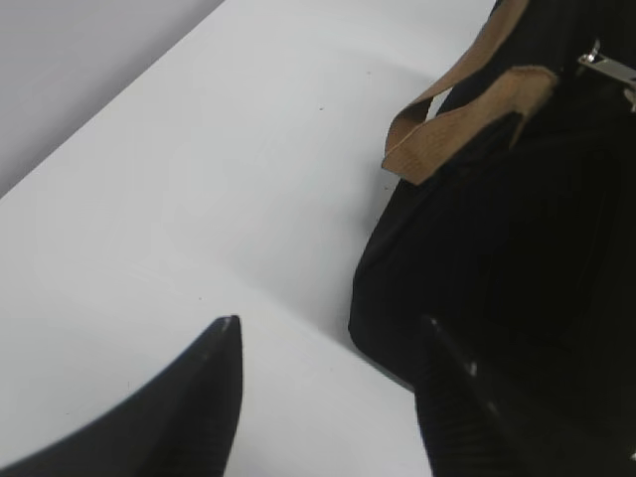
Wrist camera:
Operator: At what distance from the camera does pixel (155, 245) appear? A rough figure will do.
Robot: about 33 cm
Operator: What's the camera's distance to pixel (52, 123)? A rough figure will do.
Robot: about 38 cm
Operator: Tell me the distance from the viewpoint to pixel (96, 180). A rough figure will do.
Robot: about 36 cm
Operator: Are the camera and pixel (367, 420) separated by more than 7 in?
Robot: yes
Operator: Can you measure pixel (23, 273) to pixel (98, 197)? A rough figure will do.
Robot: about 7 cm
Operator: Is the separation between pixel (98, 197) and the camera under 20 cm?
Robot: no
